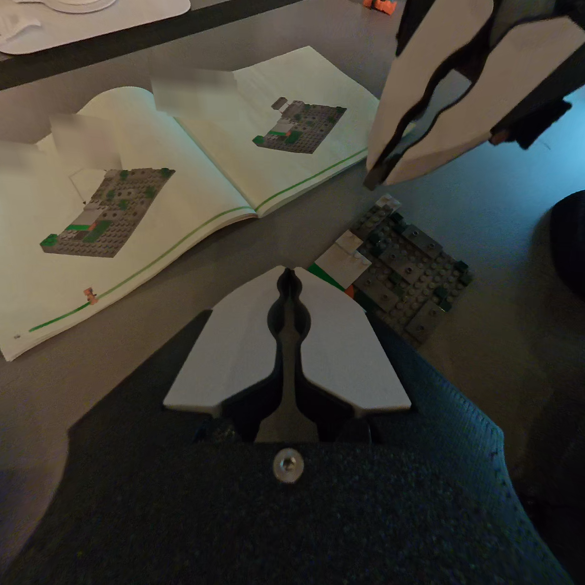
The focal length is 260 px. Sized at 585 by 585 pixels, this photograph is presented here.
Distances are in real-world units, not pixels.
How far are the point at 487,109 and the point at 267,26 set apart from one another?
13.59 inches

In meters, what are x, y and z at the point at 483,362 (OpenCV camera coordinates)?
(0.135, 0.050, 0.185)

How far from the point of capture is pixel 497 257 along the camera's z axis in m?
0.219

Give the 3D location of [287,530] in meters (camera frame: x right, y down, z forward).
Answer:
(-0.001, 0.038, 0.042)

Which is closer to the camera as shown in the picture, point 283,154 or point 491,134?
point 491,134

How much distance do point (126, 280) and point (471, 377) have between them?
253 millimetres

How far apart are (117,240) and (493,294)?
29.6cm

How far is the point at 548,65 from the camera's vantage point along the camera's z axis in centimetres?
11.0

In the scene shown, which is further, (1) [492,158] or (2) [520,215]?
(1) [492,158]

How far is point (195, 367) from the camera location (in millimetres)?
73

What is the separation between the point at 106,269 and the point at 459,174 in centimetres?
32.2

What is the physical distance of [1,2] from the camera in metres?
0.293

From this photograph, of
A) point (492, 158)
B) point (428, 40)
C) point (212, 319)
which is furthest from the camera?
point (492, 158)

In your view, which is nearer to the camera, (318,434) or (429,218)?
(318,434)

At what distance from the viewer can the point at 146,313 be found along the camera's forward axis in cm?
18.0

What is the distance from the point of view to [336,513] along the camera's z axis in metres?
0.044

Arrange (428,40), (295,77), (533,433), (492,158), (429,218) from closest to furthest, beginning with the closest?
(428,40) → (533,433) → (429,218) → (492,158) → (295,77)

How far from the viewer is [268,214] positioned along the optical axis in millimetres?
219

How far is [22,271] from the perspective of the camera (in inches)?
7.20

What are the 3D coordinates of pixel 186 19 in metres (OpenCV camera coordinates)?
(-0.134, -0.344, 0.317)

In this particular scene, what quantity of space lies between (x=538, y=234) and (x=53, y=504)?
333mm

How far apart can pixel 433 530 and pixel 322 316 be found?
0.060 meters

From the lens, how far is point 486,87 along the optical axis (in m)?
0.121
